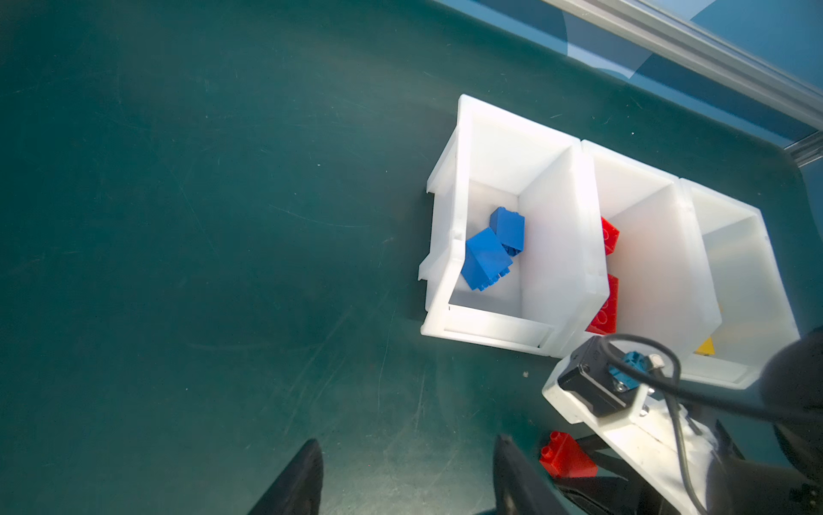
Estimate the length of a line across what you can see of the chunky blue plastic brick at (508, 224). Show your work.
Actual size ≈ 4.5 cm
Edges: (498, 208), (523, 247)
Size in pixels = √((523 - 498)² + (247 - 208)²) = 46 px
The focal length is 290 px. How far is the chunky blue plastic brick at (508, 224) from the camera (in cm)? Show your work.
Distance from the camera = focal length × actual size / size in pixels = 290 × 4.5 / 46 = 28.4 cm
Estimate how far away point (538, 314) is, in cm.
26.1
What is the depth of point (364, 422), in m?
0.220
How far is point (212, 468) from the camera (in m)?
0.188
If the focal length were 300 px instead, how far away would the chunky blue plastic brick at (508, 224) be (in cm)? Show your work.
Distance from the camera = focal length × actual size / size in pixels = 300 × 4.5 / 46 = 29.3 cm
